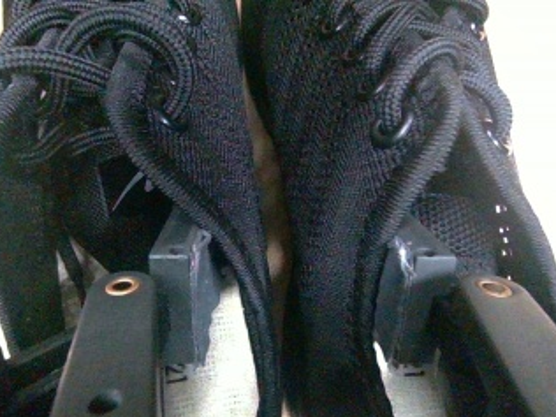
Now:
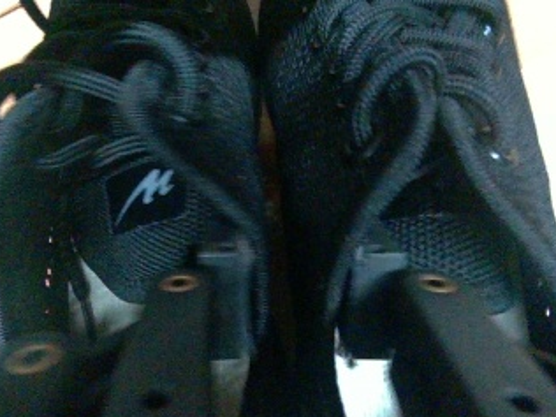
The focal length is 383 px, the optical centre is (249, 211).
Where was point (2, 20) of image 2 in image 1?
out of view
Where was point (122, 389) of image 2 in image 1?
on the gripper
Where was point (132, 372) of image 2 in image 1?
on the gripper
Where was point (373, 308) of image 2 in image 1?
on the gripper
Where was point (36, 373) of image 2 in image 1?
on the gripper
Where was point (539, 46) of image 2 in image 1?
out of view
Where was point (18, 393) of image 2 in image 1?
on the gripper
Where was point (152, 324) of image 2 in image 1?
on the gripper
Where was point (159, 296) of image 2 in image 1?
on the gripper
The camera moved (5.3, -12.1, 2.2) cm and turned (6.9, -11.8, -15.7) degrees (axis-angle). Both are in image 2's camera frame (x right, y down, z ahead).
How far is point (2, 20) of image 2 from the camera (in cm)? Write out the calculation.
Match in image 1: out of view, so can't triangulate
Estimated depth: about 24.1 cm
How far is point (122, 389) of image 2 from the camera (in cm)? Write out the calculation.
Match in image 1: it moves with the camera, so can't triangulate
Estimated depth: about 5.0 cm
